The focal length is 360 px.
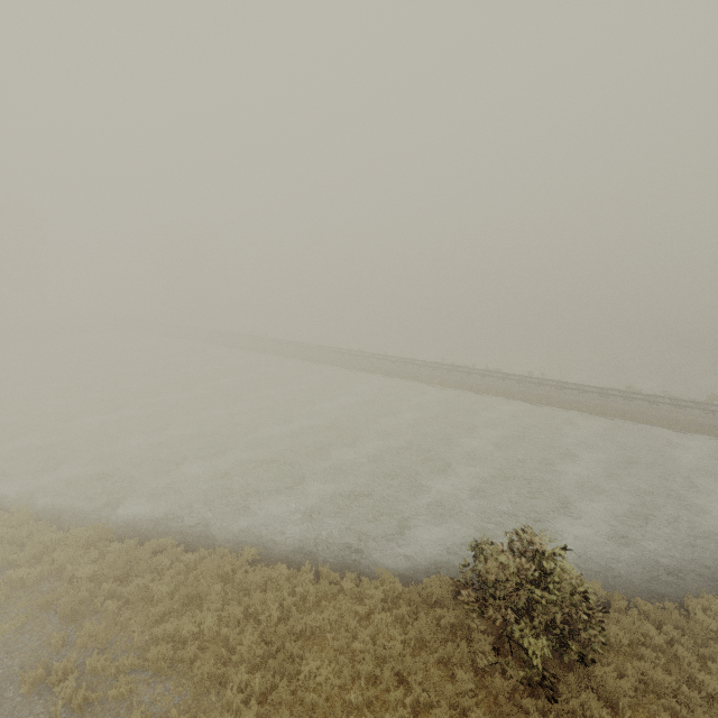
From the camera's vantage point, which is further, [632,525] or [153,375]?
[153,375]

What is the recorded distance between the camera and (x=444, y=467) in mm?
17719

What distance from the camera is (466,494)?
1554 centimetres

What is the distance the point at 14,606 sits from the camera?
9391 millimetres

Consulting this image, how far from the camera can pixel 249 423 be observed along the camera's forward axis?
2242cm

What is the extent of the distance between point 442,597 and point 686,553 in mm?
9234

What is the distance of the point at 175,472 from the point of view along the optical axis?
655 inches

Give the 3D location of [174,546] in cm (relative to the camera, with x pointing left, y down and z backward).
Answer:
(585, 595, -1138)

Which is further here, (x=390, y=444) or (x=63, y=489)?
(x=390, y=444)

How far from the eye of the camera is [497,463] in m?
18.2

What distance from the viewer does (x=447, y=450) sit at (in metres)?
19.5

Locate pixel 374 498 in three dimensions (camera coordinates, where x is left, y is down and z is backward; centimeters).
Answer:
(-64, 587, -1508)

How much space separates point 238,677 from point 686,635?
35.7 ft

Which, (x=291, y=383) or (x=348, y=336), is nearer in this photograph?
(x=291, y=383)

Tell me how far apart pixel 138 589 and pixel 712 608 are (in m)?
15.6

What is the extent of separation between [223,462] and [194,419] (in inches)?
263

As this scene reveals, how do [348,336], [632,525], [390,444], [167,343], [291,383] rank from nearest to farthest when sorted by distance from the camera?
[632,525] → [390,444] → [291,383] → [167,343] → [348,336]

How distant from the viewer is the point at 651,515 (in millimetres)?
14352

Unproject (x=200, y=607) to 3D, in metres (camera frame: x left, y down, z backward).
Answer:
(4.30, 6.73, -9.72)

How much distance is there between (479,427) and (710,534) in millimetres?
10942

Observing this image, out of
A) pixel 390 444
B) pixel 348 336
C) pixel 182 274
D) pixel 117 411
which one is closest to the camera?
pixel 390 444
